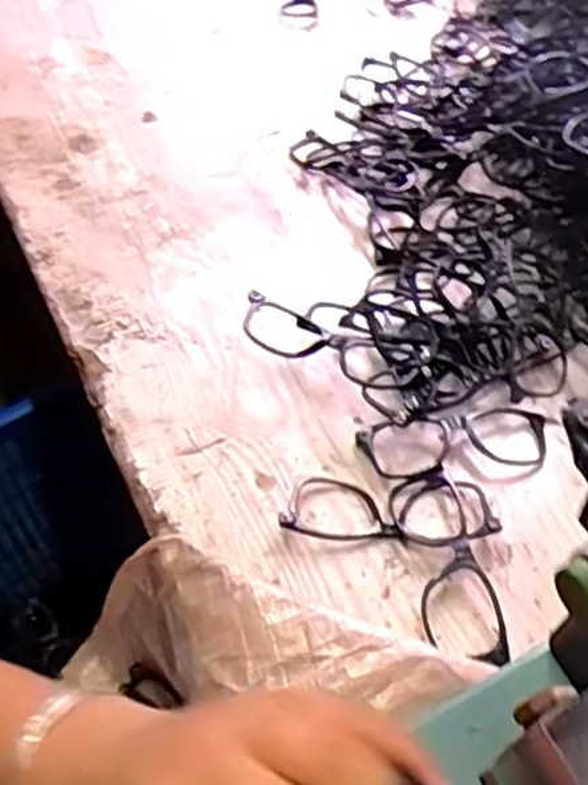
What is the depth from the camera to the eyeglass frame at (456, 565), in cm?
51.1
